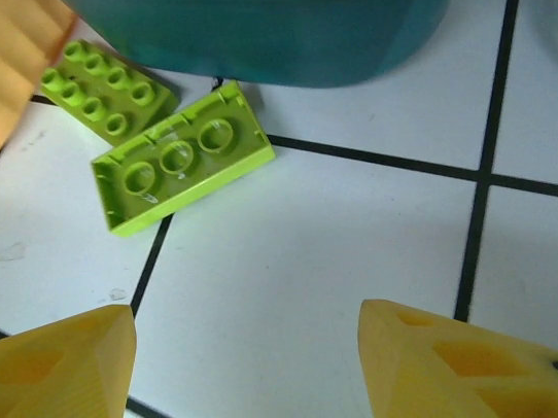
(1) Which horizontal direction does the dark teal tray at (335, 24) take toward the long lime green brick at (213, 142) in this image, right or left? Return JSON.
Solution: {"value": "left"}
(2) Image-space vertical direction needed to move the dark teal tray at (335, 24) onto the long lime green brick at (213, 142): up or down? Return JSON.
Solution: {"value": "down"}
